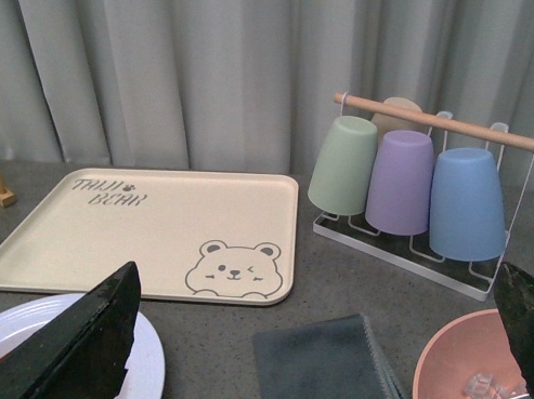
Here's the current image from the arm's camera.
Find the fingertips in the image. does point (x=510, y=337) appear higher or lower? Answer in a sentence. Point (x=510, y=337) is lower in the image.
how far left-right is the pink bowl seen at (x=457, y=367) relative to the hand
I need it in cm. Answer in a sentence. The lateral offset of the pink bowl seen at (x=457, y=367) from the gripper fingertips is 14.2 centimetres right.
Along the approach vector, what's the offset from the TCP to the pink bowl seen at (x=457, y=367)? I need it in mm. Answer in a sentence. Measured along the approach axis, the fingertips are short of the pink bowl seen at (x=457, y=367) by 149 millimetres.
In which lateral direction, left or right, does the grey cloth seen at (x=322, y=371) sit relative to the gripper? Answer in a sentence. To bring the tool in line with the grey cloth seen at (x=322, y=371), nudge it right.
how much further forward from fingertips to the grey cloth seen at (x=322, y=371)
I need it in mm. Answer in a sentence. Ignoring sideways offset, the grey cloth seen at (x=322, y=371) is ahead of the fingertips along the gripper's axis by 179 millimetres.
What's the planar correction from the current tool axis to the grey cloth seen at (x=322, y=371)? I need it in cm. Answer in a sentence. To line the gripper up with the grey cloth seen at (x=322, y=371) in its own frame, it should move 3.7 centimetres right and 28.8 centimetres down.
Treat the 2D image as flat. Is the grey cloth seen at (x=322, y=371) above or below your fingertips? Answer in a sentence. In the 2D image, the grey cloth seen at (x=322, y=371) is below the fingertips.
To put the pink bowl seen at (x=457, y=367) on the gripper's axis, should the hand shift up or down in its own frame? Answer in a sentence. To aim directly at the pink bowl seen at (x=457, y=367), the end effector must shift, in its own frame, down.
